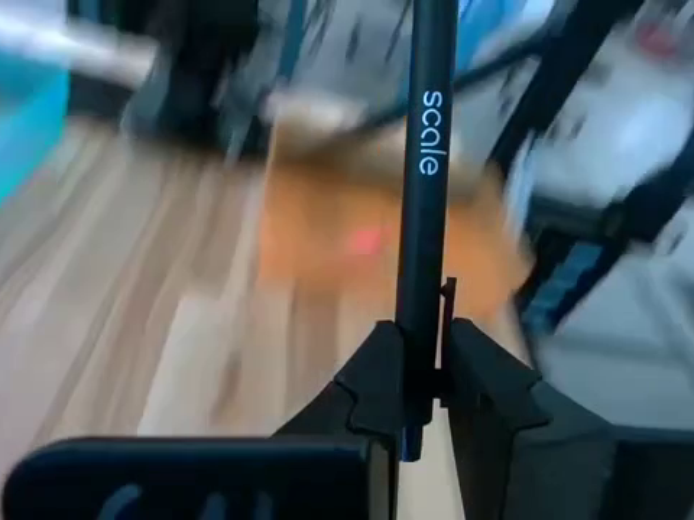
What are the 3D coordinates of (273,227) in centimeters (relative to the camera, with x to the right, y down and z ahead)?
(-6.9, -3.1, 46.1)

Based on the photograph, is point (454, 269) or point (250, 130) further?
point (250, 130)

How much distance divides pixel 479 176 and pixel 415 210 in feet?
1.62

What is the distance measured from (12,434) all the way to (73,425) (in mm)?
30

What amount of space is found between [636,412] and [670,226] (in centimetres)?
122.3

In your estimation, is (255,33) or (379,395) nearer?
(379,395)

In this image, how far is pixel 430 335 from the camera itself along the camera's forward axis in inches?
3.82

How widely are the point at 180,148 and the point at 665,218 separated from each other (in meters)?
0.63

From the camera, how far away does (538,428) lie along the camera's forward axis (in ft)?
0.20

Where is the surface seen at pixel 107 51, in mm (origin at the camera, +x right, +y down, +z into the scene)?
(-284, -249, 580)

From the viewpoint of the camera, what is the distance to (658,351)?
1800 millimetres

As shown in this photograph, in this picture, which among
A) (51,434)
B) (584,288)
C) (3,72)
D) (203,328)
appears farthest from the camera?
(584,288)

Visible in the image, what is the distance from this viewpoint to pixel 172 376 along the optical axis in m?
0.34

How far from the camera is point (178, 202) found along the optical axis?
46.0 centimetres

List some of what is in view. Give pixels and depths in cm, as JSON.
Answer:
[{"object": "black pen", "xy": [421, 189], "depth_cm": 9.3}]

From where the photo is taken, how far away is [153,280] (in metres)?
0.39

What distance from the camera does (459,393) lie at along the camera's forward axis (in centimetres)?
8.5

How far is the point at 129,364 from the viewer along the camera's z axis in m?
0.34
